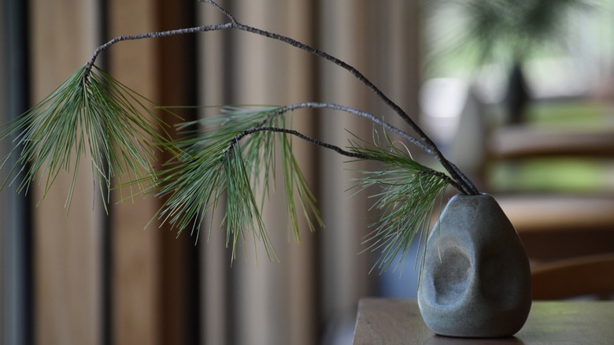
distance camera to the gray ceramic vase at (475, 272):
104 cm
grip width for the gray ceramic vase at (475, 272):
10 cm
